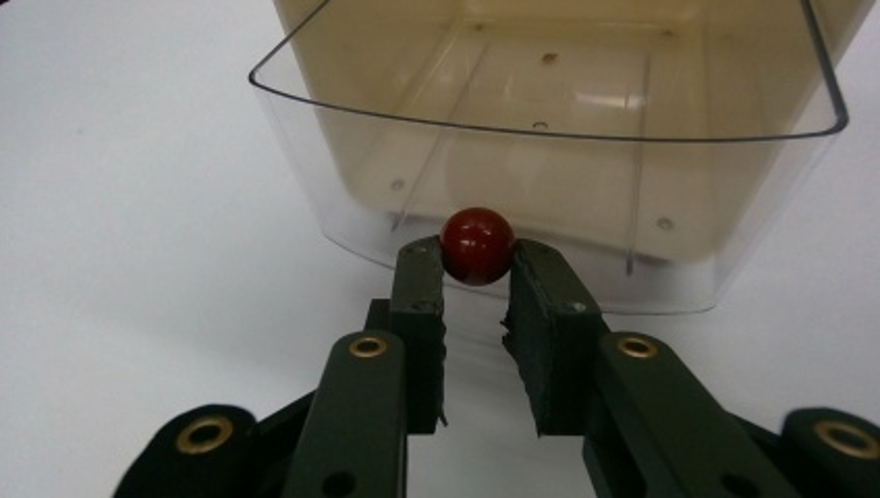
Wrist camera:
[INFO] the white bench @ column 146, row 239 or the red knob farther away: The white bench.
[INFO] width of the red knob in scene: 1.6 cm.
[INFO] estimated 3D distance, the white bench to the red knob @ column 478, row 245: 17.7 cm.
